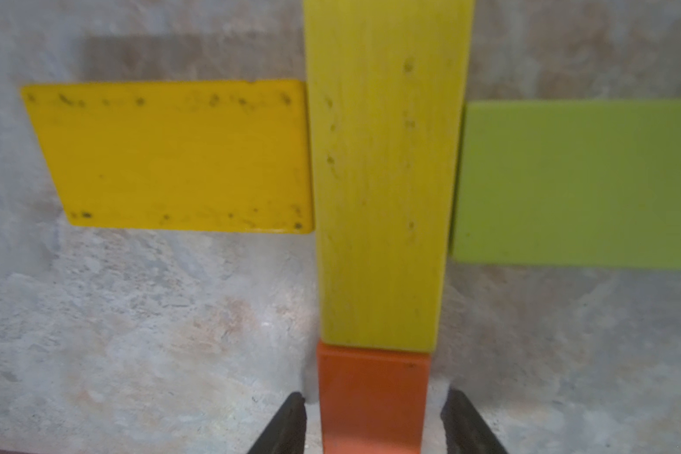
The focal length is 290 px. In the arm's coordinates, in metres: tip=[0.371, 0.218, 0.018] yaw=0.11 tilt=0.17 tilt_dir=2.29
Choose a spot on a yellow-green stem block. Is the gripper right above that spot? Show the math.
Yellow-green stem block: pixel (386, 164)
Going straight down, the gripper lands at: (376, 404)
Error right in the image ~ 0.002 m
Error up in the image ~ 0.072 m
Image right, in the arm's axes = (cos(yaw), sin(yaw)) = (cos(0.11), sin(0.11)) = (0.994, 0.110)
Image up, in the arm's axes = (-sin(yaw), cos(yaw)) = (-0.110, 0.994)
Move = error right * image right + error up * image up = 0.002 * (0.994, 0.110) + 0.072 * (-0.110, 0.994) = (-0.006, 0.072) m
Goal = tip + move = (0.371, 0.218) + (-0.006, 0.072) = (0.365, 0.290) m
Length of the move = sqrt((-0.006)**2 + 0.072**2) = 0.072 m
Lined up (within 0.02 m)? 0.072 >= 0.02, so no
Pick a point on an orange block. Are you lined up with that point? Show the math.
Orange block: pixel (372, 368)
Going straight down, the gripper lands at: (376, 404)
Error right in the image ~ 0.000 m
Error up in the image ~ 0.027 m
Image right, in the arm's axes = (cos(yaw), sin(yaw)) = (cos(0.11), sin(0.11)) = (0.994, 0.110)
Image up, in the arm's axes = (-sin(yaw), cos(yaw)) = (-0.110, 0.994)
Move = error right * image right + error up * image up = 0.000 * (0.994, 0.110) + 0.027 * (-0.110, 0.994) = (-0.003, 0.027) m
Goal = tip + move = (0.371, 0.218) + (-0.003, 0.027) = (0.368, 0.245) m
Length of the move = sqrt((-0.003)**2 + 0.027**2) = 0.027 m
Lined up (within 0.02 m)? 0.027 >= 0.02, so no
